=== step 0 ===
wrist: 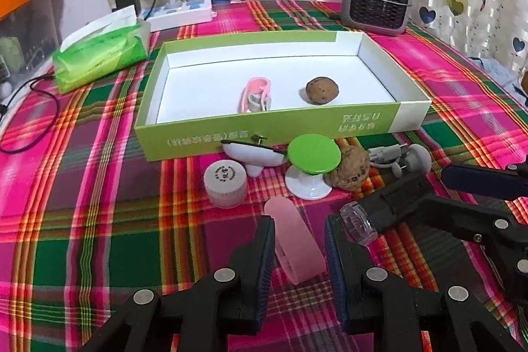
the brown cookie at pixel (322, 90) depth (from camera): 23.0 cm
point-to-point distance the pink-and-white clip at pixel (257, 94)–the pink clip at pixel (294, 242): 13.9 cm
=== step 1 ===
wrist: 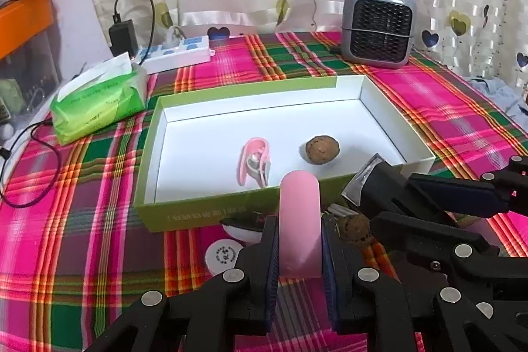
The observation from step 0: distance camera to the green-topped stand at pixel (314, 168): 15.7 cm
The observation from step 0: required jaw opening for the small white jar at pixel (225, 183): 2.7 cm
